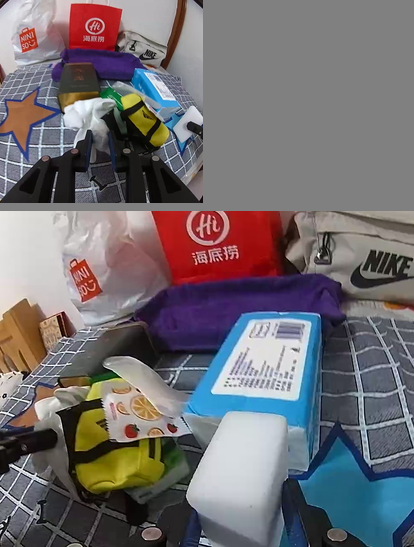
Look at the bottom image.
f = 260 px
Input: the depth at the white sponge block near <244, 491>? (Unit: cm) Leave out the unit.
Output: 8.1
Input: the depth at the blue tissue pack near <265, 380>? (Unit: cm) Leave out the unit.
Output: 18.8
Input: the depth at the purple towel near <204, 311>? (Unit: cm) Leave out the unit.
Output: 46.6
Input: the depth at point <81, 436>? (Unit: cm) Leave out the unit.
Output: 19.4
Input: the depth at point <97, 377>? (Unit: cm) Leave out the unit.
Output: 26.7
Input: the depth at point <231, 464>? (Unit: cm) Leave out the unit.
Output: 9.1
